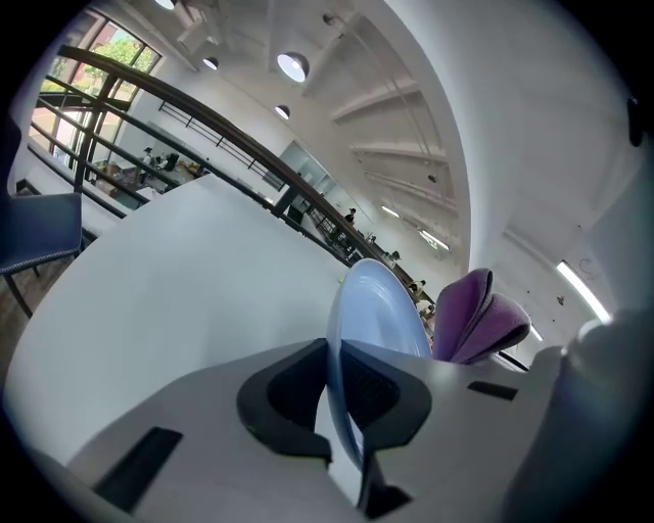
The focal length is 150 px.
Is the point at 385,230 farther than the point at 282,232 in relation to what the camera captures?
Yes

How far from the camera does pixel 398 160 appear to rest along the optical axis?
4.041 metres

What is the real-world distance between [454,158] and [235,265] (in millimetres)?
1869

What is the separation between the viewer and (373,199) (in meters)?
6.442

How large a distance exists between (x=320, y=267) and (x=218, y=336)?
1.835ft

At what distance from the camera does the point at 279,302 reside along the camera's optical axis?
13.56 inches

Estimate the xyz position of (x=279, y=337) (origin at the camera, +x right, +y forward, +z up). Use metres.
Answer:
(-0.088, 0.272, -0.136)

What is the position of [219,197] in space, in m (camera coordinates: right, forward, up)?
(-0.375, 0.455, 0.241)

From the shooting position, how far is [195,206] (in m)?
0.328

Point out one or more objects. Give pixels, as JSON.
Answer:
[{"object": "cloth", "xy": [476, 317]}, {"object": "plate", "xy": [379, 306]}]

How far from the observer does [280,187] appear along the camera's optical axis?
229.90 inches

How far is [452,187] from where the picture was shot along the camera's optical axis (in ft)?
9.708

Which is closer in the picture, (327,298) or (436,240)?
(327,298)

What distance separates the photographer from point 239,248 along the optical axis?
1.210 feet

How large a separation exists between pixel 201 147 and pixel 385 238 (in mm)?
8309

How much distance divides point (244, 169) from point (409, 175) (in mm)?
5961

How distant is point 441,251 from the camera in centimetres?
500.7

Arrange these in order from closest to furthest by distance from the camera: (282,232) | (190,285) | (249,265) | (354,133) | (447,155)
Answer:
(190,285), (249,265), (282,232), (447,155), (354,133)
